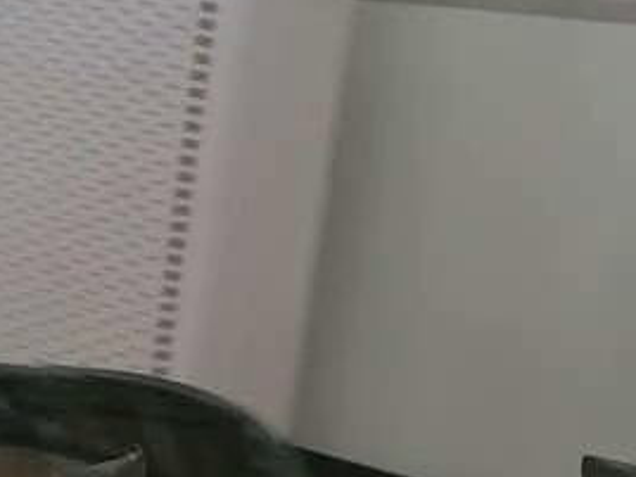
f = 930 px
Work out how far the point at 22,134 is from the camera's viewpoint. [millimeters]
824 mm
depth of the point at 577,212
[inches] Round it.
46 in
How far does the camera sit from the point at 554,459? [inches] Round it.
47 in
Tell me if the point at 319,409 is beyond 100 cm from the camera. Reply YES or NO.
YES
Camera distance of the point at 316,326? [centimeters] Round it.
131 cm
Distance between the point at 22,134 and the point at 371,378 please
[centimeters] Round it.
64 cm
